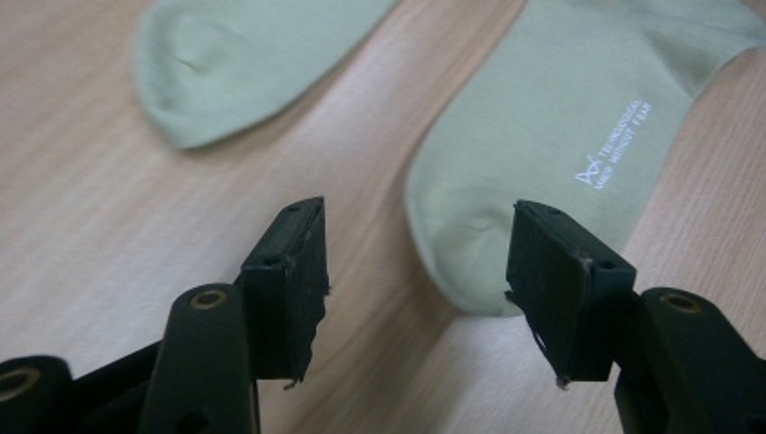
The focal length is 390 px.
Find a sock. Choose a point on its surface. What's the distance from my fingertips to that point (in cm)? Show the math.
Where the fingertips would meet: pixel (416, 243), depth ≈ 11.4 cm
Sock: pixel (551, 134), depth ≈ 14.8 cm
Ahead = object depth − fingertip depth = 14.8 − 11.4 = 3.4 cm
Right of the fingertips ≈ 5.4 cm
Down from the fingertips ≈ -3.9 cm
Distance = √(ahead² + right² + down²) = √(3.4² + 5.4² + (-3.9)²) = 7.5 cm
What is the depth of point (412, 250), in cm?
13.4
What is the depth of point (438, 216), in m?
0.136
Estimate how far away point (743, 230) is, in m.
0.144
